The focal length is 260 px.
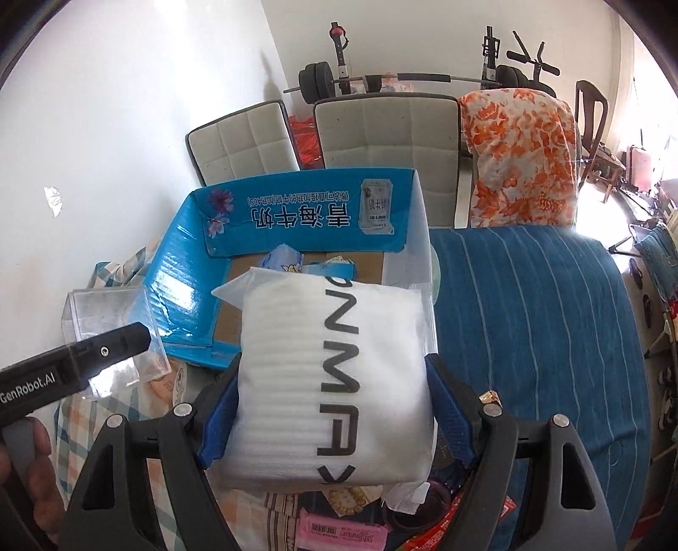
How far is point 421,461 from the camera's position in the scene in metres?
0.085

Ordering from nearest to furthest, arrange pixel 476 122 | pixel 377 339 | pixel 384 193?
pixel 377 339 → pixel 384 193 → pixel 476 122

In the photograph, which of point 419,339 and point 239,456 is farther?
point 419,339

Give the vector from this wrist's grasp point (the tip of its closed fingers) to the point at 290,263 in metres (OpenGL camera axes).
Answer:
(-0.059, 0.063, -0.187)

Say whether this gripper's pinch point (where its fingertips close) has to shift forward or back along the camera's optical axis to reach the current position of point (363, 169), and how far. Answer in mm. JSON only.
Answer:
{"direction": "forward", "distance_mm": 178}

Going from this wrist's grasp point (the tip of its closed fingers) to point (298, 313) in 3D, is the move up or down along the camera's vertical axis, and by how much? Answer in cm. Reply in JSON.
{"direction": "up", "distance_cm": 2.5}

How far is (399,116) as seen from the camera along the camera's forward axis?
21.41 inches

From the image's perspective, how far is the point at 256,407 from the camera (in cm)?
8.6

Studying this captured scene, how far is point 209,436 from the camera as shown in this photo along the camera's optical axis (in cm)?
6.6

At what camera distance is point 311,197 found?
339 millimetres

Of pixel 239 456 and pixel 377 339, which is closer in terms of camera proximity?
pixel 239 456

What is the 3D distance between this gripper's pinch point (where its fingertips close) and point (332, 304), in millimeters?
35

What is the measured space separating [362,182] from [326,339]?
0.888 feet

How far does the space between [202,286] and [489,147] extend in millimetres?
683

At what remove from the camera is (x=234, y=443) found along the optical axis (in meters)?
0.078

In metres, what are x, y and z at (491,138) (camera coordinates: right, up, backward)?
(0.374, 0.358, -0.481)

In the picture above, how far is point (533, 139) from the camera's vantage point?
42.0 cm

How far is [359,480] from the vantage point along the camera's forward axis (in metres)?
0.077

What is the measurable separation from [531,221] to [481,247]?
0.381m

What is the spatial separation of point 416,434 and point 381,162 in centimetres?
70.1

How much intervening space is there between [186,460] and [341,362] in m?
0.066

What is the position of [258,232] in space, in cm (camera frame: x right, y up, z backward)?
(-12.1, 8.0, -38.0)

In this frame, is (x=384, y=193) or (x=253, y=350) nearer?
(x=253, y=350)

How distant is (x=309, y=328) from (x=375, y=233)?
284 millimetres

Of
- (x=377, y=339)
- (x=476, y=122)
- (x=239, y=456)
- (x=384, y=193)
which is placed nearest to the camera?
(x=239, y=456)

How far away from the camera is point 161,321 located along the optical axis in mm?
286

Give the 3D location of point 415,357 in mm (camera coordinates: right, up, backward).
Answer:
(34, -31, -107)
